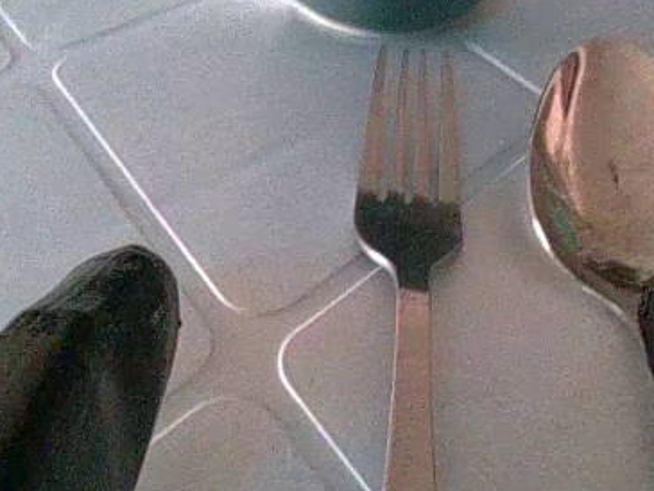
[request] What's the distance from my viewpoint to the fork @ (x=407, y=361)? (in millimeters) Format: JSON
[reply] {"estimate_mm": 130}
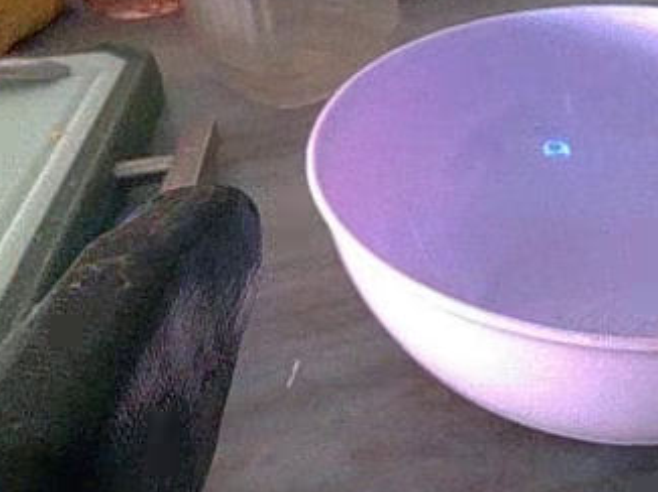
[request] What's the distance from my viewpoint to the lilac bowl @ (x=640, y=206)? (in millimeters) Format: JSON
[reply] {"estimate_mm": 220}
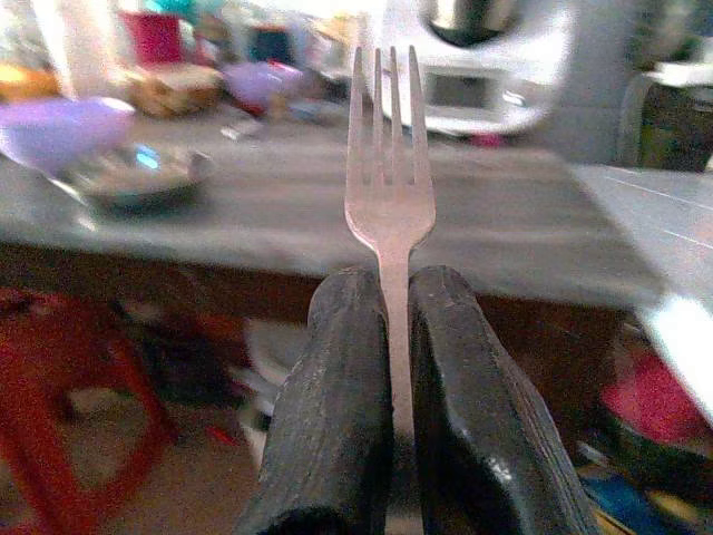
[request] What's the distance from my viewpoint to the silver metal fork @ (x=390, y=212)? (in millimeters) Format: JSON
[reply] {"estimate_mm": 116}
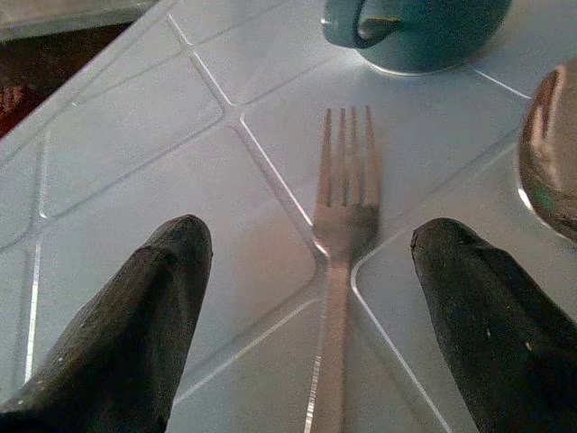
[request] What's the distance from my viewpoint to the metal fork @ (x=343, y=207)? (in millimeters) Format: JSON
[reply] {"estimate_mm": 132}
